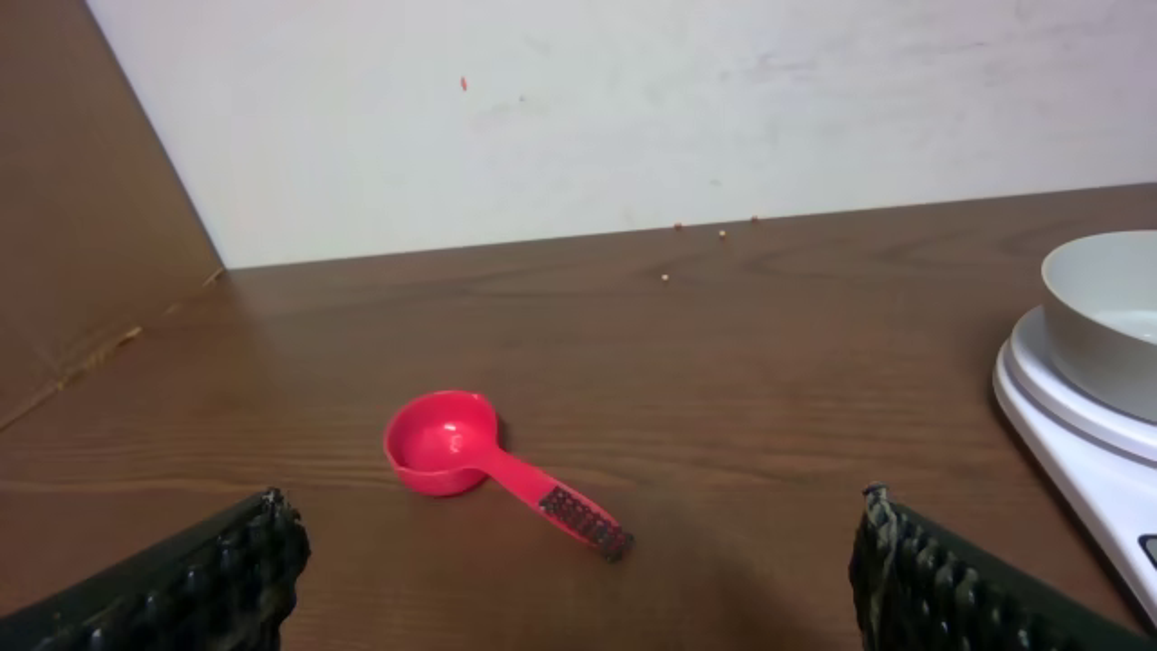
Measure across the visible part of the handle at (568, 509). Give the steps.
Real size ≈ 8.9 cm
Endpoints: (487, 455), (627, 549)
Size in the image = √((627 − 487)² + (549 − 455)²) = 169 px
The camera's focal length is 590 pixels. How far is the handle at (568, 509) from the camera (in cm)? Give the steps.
Distance from the camera = focal length × real size / size in the image = 590 × 8.9 / 169 = 31.1 cm
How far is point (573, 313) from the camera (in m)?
0.48
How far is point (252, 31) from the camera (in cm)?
55.3
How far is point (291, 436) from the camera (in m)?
0.40
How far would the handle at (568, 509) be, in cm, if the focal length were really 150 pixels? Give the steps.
Distance from the camera = focal length × real size / size in the image = 150 × 8.9 / 169 = 7.9 cm
